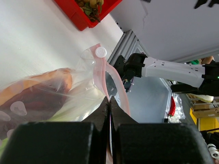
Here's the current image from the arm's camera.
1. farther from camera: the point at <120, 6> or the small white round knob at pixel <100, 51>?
point at <120, 6>
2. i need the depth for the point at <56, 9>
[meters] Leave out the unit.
0.456
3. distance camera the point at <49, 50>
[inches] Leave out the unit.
16.3
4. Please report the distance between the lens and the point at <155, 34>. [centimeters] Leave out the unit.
72.4
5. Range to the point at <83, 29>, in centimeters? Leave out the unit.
49.6
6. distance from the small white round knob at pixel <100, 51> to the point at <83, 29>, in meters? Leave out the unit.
0.370
